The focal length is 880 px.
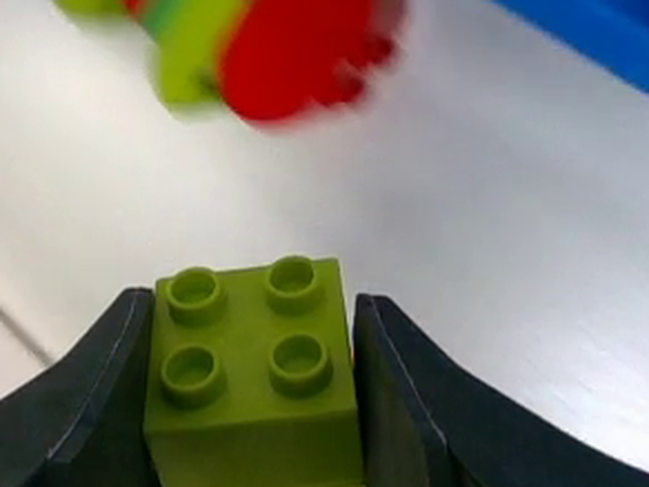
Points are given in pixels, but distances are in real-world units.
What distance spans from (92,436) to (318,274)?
0.194 feet

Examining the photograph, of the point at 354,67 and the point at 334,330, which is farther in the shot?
the point at 354,67

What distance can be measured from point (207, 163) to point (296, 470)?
201mm

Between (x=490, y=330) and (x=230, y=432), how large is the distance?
0.174m

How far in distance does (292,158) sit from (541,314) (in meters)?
0.097

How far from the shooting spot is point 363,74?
26.7 cm

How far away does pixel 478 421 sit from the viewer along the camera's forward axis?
92 mm

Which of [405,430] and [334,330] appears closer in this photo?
[405,430]

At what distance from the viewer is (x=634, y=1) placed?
24.4 cm

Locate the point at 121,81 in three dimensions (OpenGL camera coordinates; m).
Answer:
(-0.078, 0.062, -0.327)

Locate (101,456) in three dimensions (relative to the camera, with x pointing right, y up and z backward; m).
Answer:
(-0.023, -0.022, -0.090)

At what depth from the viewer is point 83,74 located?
1.095ft

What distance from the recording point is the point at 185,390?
0.402 feet

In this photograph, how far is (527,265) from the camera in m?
0.276

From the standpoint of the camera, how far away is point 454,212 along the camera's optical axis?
28.3cm

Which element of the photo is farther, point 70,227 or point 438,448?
point 70,227

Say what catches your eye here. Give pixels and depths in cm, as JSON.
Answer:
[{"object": "yellow-green brick", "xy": [250, 385], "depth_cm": 12.8}]

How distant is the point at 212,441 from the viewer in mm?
125
